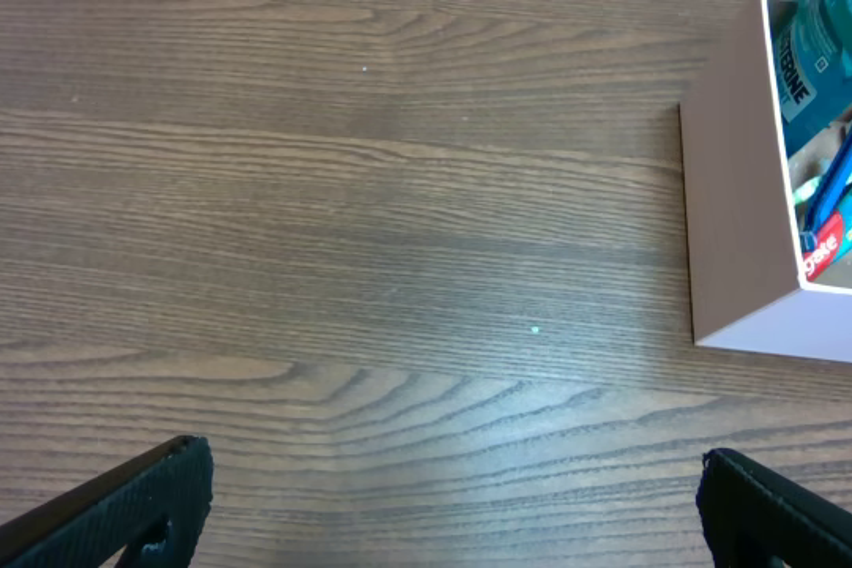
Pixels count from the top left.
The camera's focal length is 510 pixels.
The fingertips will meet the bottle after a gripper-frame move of 0.185 metres right, 0.069 metres up and 0.194 metres forward.
